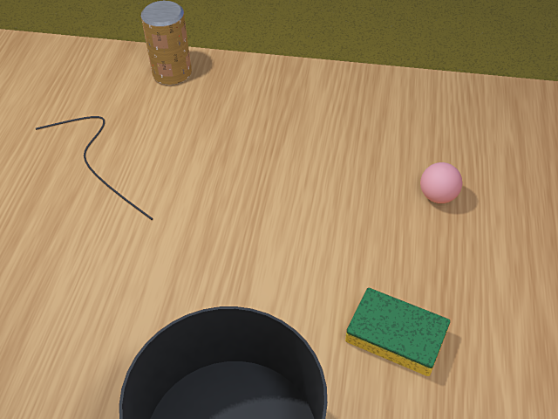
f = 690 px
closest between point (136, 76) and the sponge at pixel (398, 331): The sponge at pixel (398, 331).
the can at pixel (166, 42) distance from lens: 106.4 cm.
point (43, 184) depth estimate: 99.5 cm.
